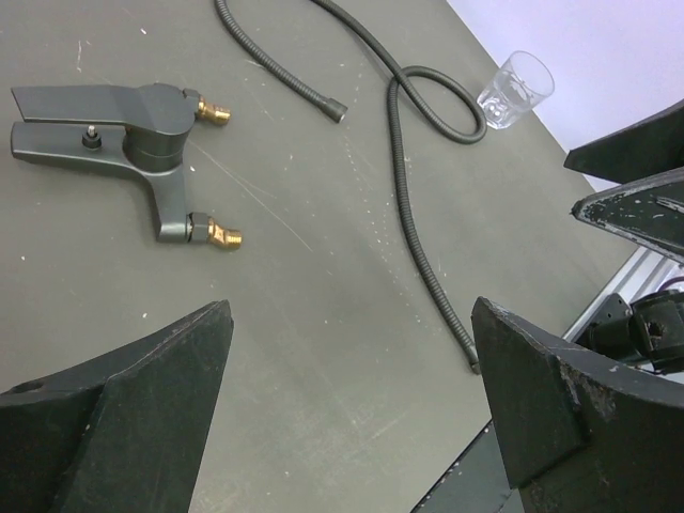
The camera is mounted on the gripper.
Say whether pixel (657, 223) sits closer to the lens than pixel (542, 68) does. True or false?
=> True.
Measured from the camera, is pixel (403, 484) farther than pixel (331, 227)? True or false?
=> False.
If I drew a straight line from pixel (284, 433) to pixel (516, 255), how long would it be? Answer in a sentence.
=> The estimated distance from pixel (516, 255) to pixel (284, 433) is 39 cm.
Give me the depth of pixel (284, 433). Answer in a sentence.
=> The distance from the camera to pixel (284, 433) is 37 cm.
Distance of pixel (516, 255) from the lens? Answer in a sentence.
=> As far as I can tell, pixel (516, 255) is 58 cm from the camera.
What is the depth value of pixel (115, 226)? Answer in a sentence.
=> From where the picture was taken, pixel (115, 226) is about 38 cm away.
